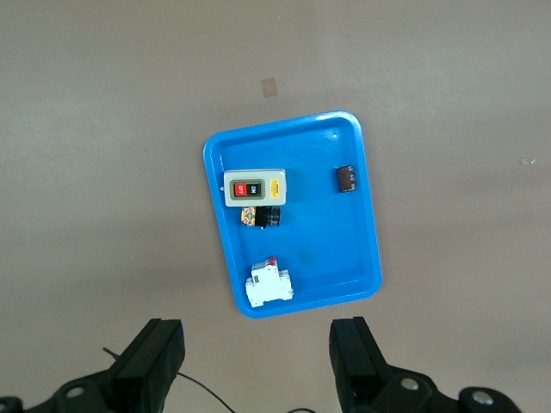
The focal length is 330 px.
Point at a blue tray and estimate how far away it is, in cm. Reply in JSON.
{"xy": [324, 241], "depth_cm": 60.5}
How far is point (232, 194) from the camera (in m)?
0.531
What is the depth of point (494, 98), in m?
0.569
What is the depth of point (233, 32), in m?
0.540
